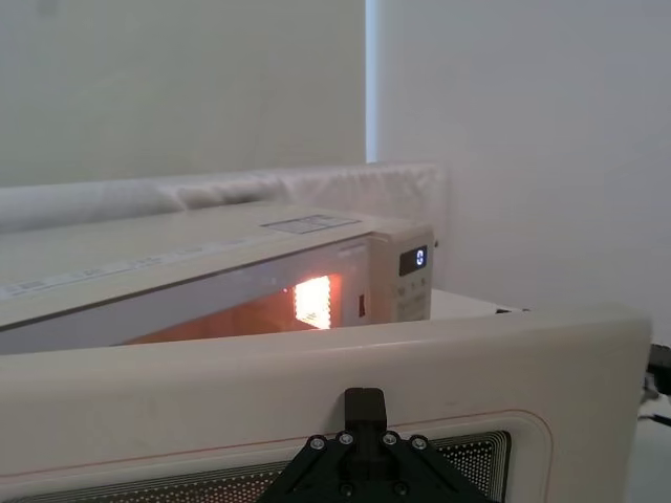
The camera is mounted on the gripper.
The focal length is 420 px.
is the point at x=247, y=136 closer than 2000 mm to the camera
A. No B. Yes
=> B
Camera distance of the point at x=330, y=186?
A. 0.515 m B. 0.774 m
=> B
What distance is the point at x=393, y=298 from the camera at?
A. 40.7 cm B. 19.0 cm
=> A
